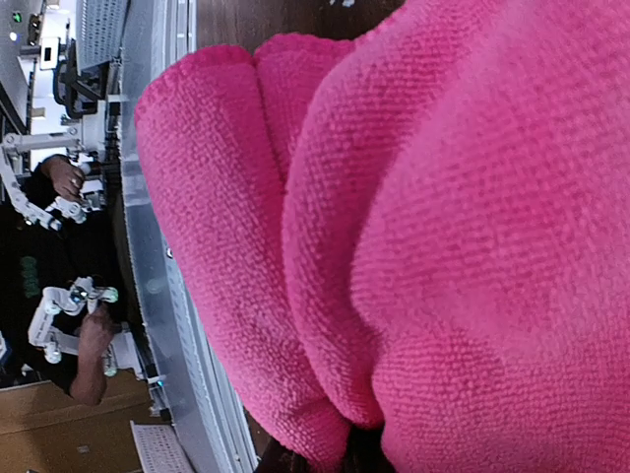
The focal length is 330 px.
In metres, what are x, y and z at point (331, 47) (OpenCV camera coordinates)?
(0.002, -0.038, 0.061)

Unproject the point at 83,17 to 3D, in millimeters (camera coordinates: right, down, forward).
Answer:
(-463, -425, 441)

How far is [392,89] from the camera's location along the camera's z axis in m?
0.046

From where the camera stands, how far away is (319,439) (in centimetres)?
6.1

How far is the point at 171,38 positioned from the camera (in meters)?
0.212

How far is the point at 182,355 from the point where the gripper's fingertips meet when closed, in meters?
0.268

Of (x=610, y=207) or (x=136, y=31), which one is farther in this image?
(x=136, y=31)

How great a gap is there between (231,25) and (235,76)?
0.103 meters

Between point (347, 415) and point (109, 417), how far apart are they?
256.8cm

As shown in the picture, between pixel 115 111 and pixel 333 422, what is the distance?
2.415 feet

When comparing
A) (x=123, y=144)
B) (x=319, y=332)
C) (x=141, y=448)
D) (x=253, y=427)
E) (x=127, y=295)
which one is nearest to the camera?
(x=319, y=332)

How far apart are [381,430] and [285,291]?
4.1 cm

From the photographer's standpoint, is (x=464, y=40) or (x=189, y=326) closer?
(x=464, y=40)

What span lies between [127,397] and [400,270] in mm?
2575

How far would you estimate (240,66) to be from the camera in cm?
5.7

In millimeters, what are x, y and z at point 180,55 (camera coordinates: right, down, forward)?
(-97, -124, 196)

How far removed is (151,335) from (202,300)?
23.53 inches

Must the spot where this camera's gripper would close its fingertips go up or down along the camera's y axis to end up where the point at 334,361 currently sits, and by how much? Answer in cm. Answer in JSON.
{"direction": "up", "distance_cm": 3.3}

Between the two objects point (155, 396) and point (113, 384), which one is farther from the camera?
point (113, 384)

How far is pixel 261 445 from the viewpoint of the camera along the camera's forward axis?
7.08 inches

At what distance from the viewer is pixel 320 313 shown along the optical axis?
5.3cm

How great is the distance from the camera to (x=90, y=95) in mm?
1569

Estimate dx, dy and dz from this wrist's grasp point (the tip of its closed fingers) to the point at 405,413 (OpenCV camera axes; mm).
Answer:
(13, -23, -40)

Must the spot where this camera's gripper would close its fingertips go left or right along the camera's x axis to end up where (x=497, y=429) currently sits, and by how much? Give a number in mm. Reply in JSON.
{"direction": "right", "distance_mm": 29}

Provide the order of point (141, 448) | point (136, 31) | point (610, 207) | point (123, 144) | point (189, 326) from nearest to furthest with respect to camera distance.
point (610, 207)
point (189, 326)
point (136, 31)
point (123, 144)
point (141, 448)

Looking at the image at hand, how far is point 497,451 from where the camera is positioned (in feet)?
0.151

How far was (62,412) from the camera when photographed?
1562 millimetres
